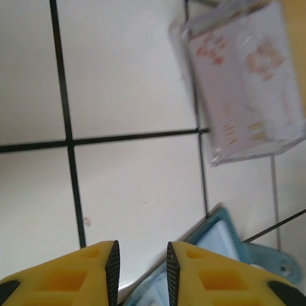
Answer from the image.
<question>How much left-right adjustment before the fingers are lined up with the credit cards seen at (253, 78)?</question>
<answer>7.1 cm to the right</answer>
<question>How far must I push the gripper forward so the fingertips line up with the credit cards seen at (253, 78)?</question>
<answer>10.3 cm</answer>
